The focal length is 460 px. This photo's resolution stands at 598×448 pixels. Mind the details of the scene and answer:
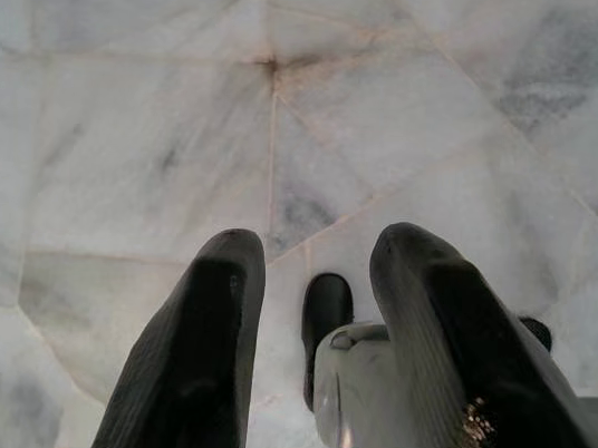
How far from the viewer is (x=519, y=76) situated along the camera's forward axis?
28.23 inches

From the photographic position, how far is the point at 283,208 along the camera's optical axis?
0.700 meters

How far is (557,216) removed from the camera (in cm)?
69.4

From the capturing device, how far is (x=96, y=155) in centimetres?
72.2

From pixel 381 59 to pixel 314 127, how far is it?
6.09 inches

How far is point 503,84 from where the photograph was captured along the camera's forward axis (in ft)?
2.349

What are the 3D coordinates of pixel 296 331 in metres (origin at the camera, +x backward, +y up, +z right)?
(-0.682, -0.161, -0.005)

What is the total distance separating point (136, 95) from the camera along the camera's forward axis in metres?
0.730

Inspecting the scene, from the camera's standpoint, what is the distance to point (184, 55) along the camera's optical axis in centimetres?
73.3

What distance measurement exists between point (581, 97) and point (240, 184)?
21.66 inches

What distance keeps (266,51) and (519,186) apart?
0.449 meters

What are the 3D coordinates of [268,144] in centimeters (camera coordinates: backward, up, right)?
(-71.1, 12.5, -4.9)

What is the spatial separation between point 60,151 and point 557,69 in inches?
31.72

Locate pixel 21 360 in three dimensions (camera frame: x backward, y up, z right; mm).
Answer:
(-687, -210, -427)

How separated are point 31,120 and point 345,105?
520mm

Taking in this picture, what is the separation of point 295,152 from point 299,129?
0.037 m

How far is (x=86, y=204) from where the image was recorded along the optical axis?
71.3 centimetres

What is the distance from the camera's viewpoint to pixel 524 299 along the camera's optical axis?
68.3cm
